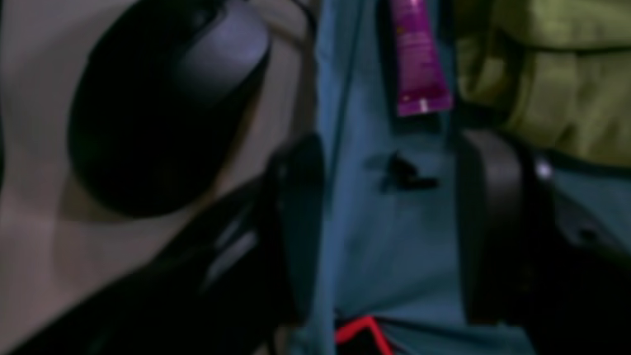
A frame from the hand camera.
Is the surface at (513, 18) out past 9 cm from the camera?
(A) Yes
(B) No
(A) Yes
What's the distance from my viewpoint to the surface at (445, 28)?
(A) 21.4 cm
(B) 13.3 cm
(A) 21.4 cm
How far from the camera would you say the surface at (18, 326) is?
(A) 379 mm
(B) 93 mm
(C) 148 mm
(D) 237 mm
(D) 237 mm
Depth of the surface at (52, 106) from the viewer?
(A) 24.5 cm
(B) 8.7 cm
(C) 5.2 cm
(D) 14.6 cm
(A) 24.5 cm
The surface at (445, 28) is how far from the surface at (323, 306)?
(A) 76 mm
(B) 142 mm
(B) 142 mm
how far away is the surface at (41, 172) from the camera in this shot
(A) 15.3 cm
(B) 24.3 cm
(B) 24.3 cm
